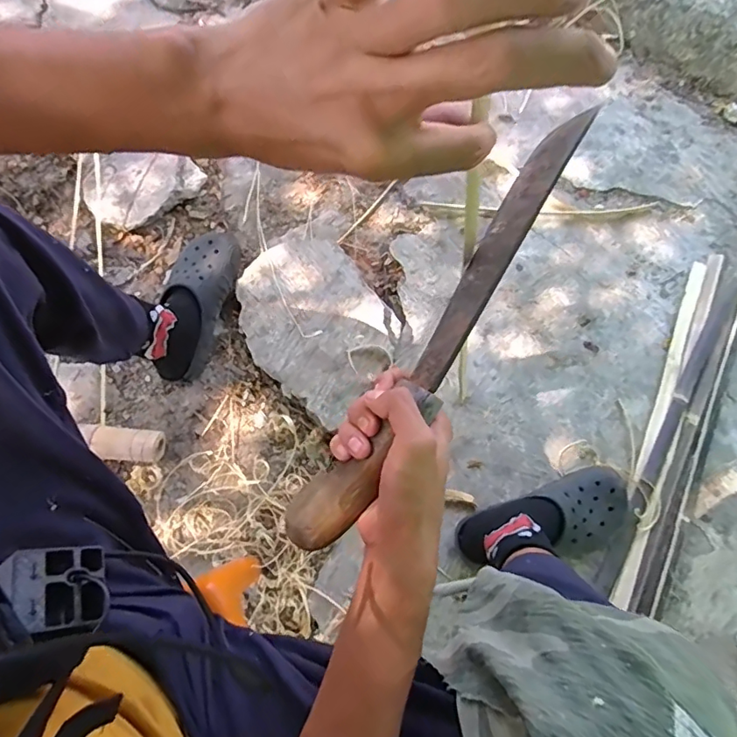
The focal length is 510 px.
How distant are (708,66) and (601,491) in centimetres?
105.0

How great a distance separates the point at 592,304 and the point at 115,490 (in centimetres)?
88.4

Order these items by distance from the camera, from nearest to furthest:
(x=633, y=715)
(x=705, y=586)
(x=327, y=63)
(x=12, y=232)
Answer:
(x=327, y=63), (x=633, y=715), (x=12, y=232), (x=705, y=586)

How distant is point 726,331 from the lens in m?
0.979

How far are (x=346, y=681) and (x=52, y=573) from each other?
21.1cm

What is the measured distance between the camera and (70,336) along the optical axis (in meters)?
0.600

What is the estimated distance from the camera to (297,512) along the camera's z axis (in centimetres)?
38.0

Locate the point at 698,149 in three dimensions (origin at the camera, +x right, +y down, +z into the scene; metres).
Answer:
(0.738, -0.491, 1.152)

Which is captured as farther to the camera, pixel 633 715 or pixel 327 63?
pixel 633 715

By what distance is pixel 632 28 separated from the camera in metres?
1.223

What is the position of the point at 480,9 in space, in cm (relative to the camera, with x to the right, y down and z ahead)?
(3.6, -11.5, 16.4)

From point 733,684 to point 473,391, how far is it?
58.8 centimetres

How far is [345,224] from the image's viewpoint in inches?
41.59

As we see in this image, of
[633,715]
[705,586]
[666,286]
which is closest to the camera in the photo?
[633,715]

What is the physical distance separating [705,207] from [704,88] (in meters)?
0.325

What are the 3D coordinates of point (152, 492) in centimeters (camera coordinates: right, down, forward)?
(-36.3, 20.8, 86.6)

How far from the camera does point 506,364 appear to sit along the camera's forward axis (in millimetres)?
950

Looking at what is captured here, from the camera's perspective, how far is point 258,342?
917 mm

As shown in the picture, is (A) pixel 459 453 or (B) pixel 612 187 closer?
(A) pixel 459 453

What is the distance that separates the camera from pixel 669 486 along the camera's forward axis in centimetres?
86.8

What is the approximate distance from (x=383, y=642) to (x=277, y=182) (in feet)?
3.222

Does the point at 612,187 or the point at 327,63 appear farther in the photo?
the point at 612,187

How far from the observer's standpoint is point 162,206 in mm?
1040
